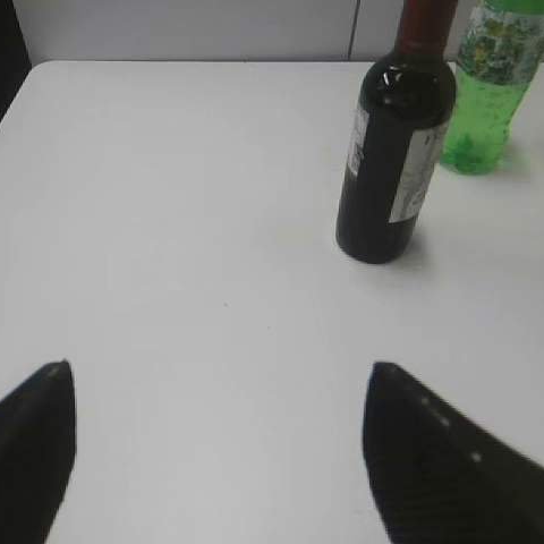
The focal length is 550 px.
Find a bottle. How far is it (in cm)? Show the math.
Position in the image: (406, 101)
Edges: (356, 116), (442, 139)
Span in pixels = sqrt((442 - 356)**2 + (139 - 116)**2) = 89 px
Real span ~ 5.5 cm
Distance from the camera = focal length * real span / span in pixels = 550 * 5.5 / 89 = 34.0 cm
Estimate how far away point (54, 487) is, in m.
0.11
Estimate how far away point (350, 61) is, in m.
0.65
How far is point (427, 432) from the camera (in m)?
0.09
